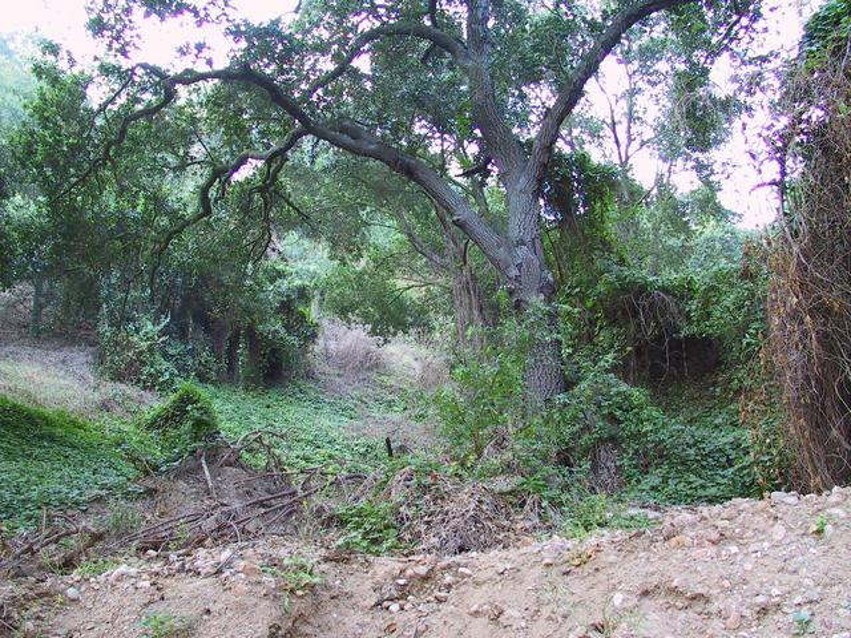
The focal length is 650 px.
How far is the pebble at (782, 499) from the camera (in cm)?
342.6
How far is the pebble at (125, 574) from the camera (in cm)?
388.3
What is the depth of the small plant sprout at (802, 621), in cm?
235.0
